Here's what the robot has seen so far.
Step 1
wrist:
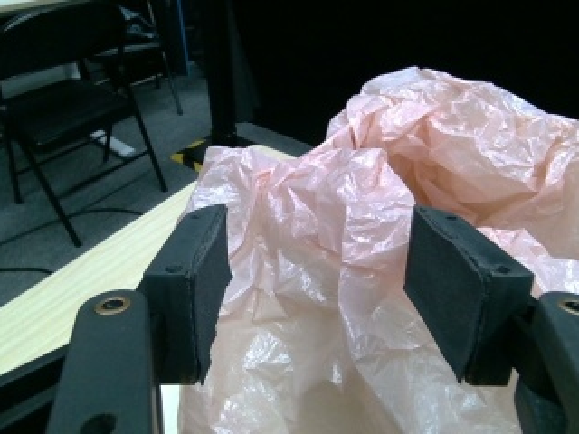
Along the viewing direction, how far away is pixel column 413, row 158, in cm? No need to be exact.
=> 22
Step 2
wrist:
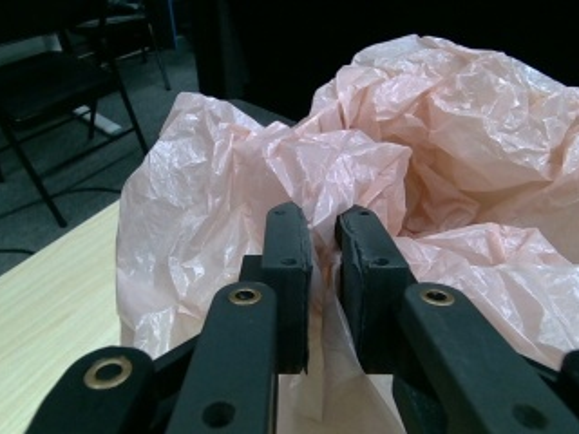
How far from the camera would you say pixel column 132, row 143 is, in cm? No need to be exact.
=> 180
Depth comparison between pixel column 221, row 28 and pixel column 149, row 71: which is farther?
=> pixel column 149, row 71
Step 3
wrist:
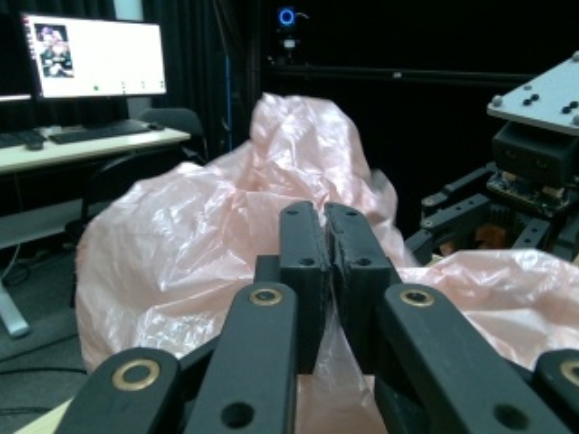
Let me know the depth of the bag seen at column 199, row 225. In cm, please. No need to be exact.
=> 15
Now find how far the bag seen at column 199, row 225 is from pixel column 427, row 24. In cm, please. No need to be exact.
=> 134
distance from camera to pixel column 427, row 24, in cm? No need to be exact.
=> 124
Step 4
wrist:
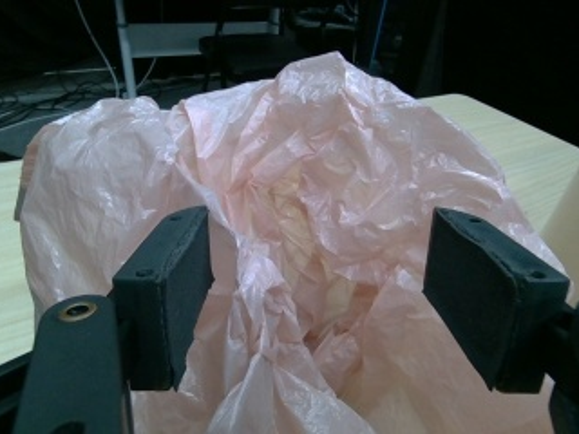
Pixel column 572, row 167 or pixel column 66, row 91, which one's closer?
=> pixel column 572, row 167
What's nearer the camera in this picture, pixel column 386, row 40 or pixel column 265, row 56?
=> pixel column 265, row 56
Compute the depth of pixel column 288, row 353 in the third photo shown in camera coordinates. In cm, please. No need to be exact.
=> 6
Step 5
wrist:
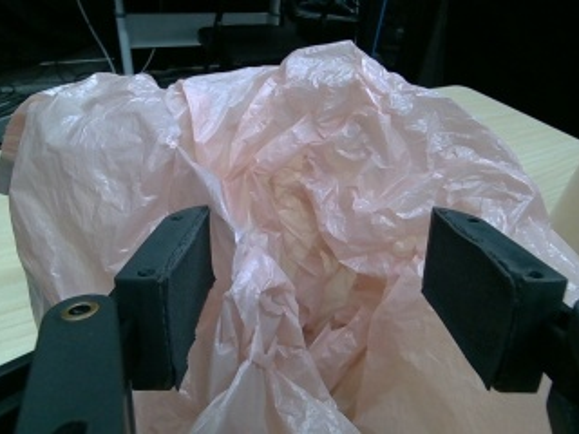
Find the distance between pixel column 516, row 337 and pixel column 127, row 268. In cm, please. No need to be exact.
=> 7
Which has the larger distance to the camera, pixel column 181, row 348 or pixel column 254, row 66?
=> pixel column 254, row 66
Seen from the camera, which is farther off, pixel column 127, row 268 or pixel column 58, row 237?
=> pixel column 58, row 237
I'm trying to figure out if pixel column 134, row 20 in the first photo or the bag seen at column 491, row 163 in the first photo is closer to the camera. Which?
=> bag seen at column 491, row 163 in the first photo
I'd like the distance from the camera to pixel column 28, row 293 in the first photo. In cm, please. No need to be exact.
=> 50
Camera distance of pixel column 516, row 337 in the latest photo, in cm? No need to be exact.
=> 7
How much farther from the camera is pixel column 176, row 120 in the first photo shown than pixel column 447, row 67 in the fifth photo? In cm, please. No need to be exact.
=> 60
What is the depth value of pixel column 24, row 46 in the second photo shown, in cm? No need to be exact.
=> 157
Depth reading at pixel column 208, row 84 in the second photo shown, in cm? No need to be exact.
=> 170
